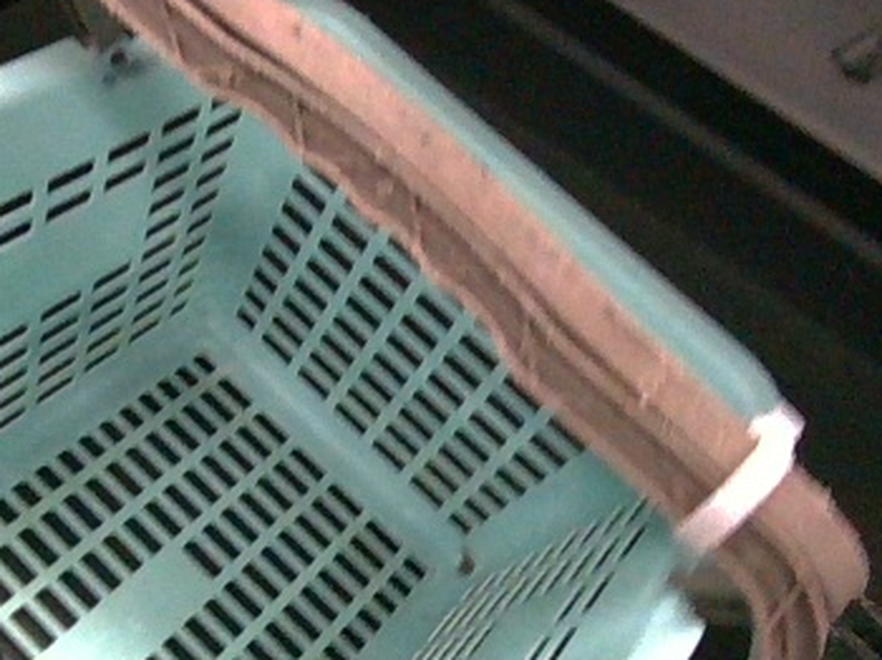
Q1. Moving the basket at pixel column 134, row 557 away from the photo's centre by pulling: which side is the puller on, right or left?
a: right
b: left
A1. b

Q2. For a person standing where the camera is and facing the same way, which hand, right or left, is farther from the basket at pixel column 134, row 557?
a: left
b: right
A2. b

